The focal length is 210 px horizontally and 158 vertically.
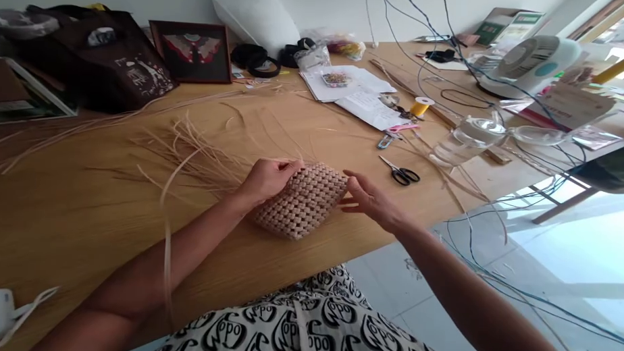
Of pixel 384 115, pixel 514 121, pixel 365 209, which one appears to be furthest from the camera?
pixel 514 121

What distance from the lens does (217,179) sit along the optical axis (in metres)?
0.424

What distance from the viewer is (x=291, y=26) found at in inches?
32.98

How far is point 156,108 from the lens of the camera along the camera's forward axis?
0.526 metres

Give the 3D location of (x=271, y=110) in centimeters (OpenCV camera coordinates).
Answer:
(-12.2, -26.1, 59.8)

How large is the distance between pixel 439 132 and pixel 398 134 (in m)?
0.147

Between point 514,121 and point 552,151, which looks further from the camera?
point 514,121

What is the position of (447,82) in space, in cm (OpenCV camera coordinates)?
(61.7, -56.6, 92.5)

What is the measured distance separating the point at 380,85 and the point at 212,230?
2.775 ft

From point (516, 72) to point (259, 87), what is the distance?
99.8 cm

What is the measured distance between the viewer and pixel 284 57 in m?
0.802

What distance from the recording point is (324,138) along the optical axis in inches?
22.15

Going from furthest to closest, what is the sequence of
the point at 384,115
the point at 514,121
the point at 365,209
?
the point at 514,121, the point at 384,115, the point at 365,209

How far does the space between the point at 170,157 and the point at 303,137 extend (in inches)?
12.56

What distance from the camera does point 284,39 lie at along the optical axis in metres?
0.833

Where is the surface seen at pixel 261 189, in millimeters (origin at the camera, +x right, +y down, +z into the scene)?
(-67, 22, 282)

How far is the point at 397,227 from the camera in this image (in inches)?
11.99

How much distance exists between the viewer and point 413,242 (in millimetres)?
306

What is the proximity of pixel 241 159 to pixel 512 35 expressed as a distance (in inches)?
88.06

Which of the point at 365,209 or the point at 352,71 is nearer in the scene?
the point at 365,209

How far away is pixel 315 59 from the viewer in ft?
2.522

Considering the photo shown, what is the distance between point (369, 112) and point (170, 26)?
714mm
